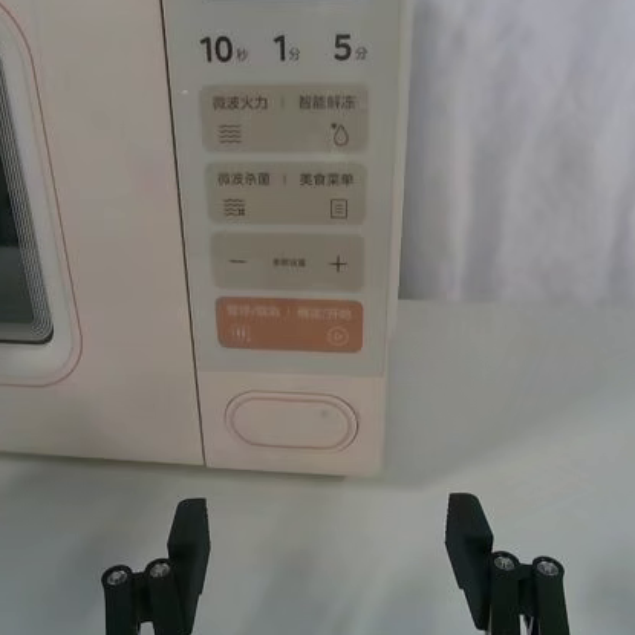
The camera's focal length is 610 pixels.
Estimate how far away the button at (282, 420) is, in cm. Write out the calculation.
Actual size ~ 5.6 cm
Edges: (226, 417), (356, 424)
Size in pixels = sqrt((356 - 226)**2 + (424 - 417)**2) = 130 px
Depth = focal length * actual size / size in pixels = 610 * 5.6 / 130 = 26.3 cm
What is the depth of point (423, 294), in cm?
56.1
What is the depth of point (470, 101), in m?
0.488
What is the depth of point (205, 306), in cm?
24.2
